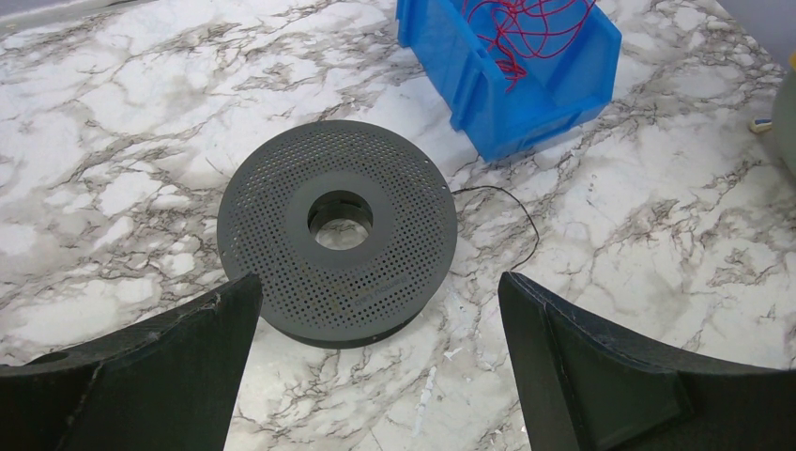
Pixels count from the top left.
The blue bin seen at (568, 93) lies roughly 42 centimeters from the fingertips.
Relative to my fingers, the grey perforated spool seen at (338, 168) is on my left.
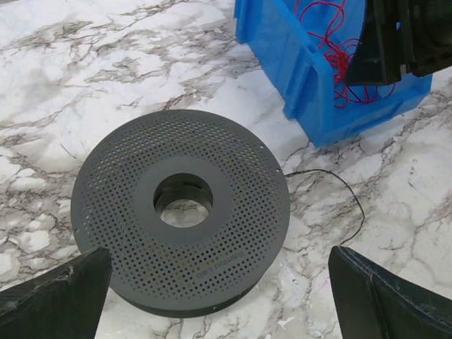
The grey perforated spool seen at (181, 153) lies roughly 23 centimeters from the fingertips.
Relative to my fingers, the blue bin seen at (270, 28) is on my right.
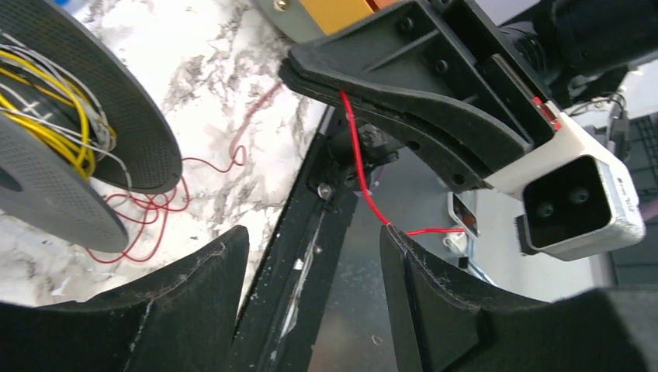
The black perforated spool seen at (35, 21) lies roughly 19 centimeters from the fingertips.
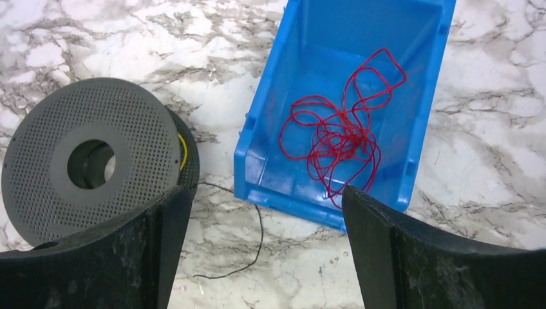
The black perforated spool lies roughly 25 centimeters from the fingertips.
